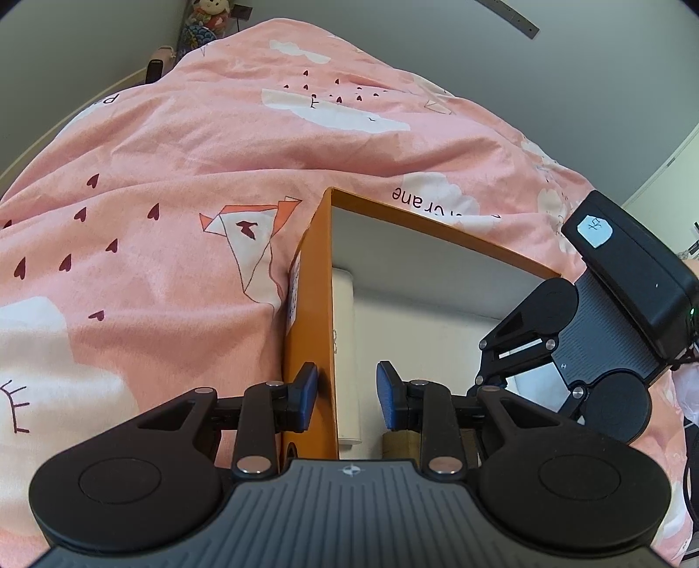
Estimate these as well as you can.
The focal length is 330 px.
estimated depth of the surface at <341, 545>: 38 mm.
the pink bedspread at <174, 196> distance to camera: 203 mm.
